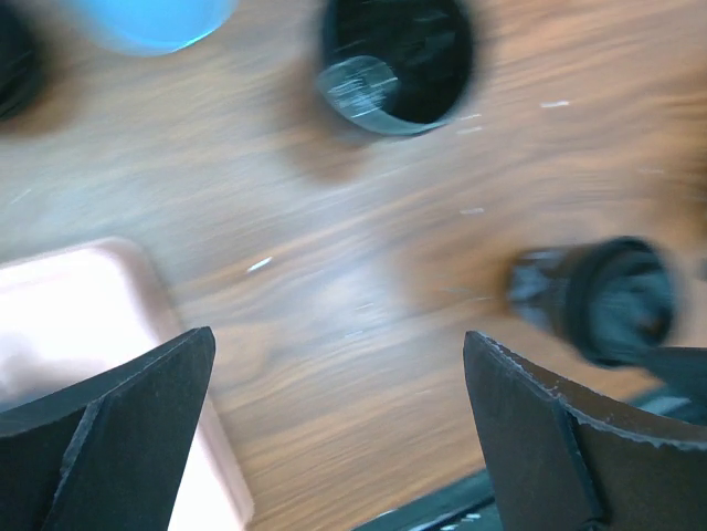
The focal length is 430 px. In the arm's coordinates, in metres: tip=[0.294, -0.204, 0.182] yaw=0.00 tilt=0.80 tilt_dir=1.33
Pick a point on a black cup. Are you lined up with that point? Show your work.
Black cup: at (602, 295)
Going straight down, the gripper lands at: (288, 287)
Offset right in the picture ≈ 0.185 m
Offset up in the picture ≈ 0.000 m
Picture right, in the arm's axes = (cos(yaw), sin(yaw)) = (cos(0.00), sin(0.00)) = (1.000, 0.000)
Picture up, in the arm's axes = (-sin(yaw), cos(yaw)) = (0.000, 1.000)
Move = offset right × picture right + offset up × picture up = 0.185 × (1.000, 0.000) + 0.000 × (0.000, 1.000) = (0.185, 0.000) m
New position = tip + move = (0.294, -0.204) + (0.185, 0.000) = (0.479, -0.204) m
Length of the move = √(0.185² + 0.000²) = 0.185 m
Lined up (within 0.02 m)? 0.185 ≥ 0.02, so no
